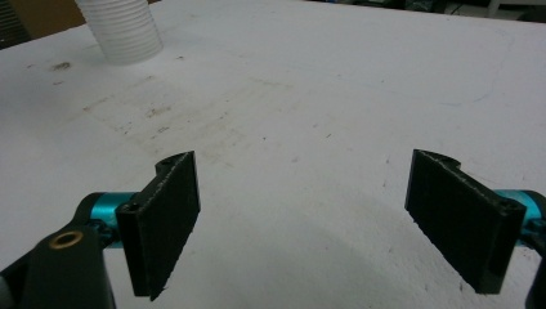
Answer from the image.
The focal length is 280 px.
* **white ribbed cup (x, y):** <121, 28>
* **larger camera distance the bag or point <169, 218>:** can't see any bag
